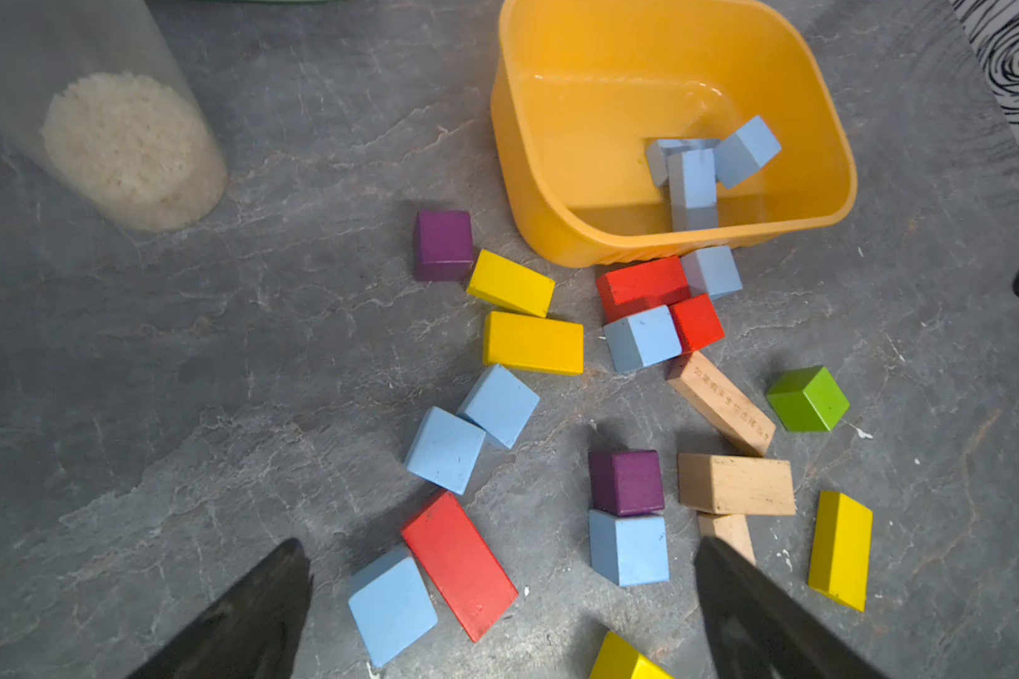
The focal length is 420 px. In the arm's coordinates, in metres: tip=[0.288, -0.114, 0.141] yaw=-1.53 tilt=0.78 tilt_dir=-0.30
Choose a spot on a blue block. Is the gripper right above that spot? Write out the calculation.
Blue block: at (630, 558)
Going straight down, the gripper lands at: (428, 485)
Offset right in the picture ≈ 0.105 m
Offset up in the picture ≈ -0.037 m
Picture right, in the arm's axes = (cos(yaw), sin(yaw)) = (cos(-1.53), sin(-1.53)) = (0.041, -0.999)
Picture up, in the arm's axes = (-sin(yaw), cos(yaw)) = (0.999, 0.041)
Move = offset right * picture right + offset up * picture up = 0.105 * (0.041, -0.999) + (-0.037) * (0.999, 0.041) = (-0.033, -0.106) m
New position = tip + move = (0.288, -0.114) + (-0.033, -0.106) = (0.255, -0.220) m
Length of the move = sqrt((-0.033)^2 + (-0.106)^2) = 0.111 m
Lined up (within 0.02 m)? 0.111 >= 0.02, so no
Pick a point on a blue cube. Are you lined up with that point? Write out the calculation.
Blue cube: at (448, 441)
Going straight down, the gripper lands at: (428, 485)
Offset right in the picture ≈ 0.009 m
Offset up in the picture ≈ 0.018 m
Picture right, in the arm's axes = (cos(yaw), sin(yaw)) = (cos(-1.53), sin(-1.53)) = (0.041, -0.999)
Picture up, in the arm's axes = (-sin(yaw), cos(yaw)) = (0.999, 0.041)
Move = offset right * picture right + offset up * picture up = 0.009 * (0.041, -0.999) + 0.018 * (0.999, 0.041) = (0.018, -0.008) m
New position = tip + move = (0.288, -0.114) + (0.018, -0.008) = (0.306, -0.122) m
Length of the move = sqrt(0.018^2 + (-0.008)^2) = 0.01970 m
Lined up (within 0.02 m)? 0.01970 < 0.02, so yes
